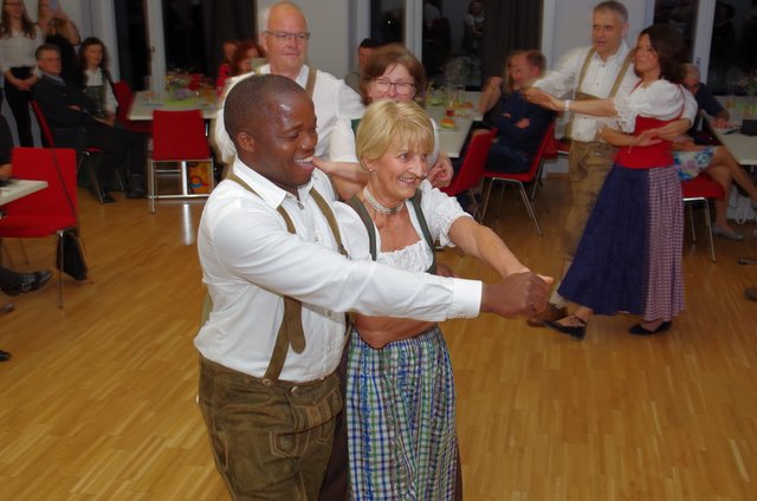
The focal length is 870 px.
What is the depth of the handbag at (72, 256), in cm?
582.8
